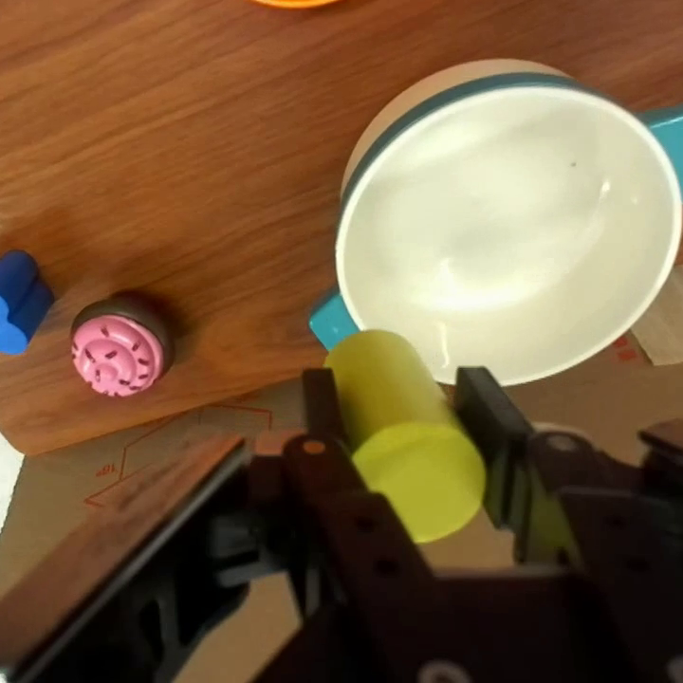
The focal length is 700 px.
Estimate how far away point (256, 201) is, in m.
0.324
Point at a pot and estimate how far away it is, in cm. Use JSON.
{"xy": [508, 219], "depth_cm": 31.5}
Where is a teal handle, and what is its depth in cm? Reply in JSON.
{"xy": [329, 321], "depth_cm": 28.4}
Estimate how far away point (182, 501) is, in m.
0.105
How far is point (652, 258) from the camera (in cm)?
26.4
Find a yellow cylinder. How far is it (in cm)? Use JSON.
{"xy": [405, 445], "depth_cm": 13.4}
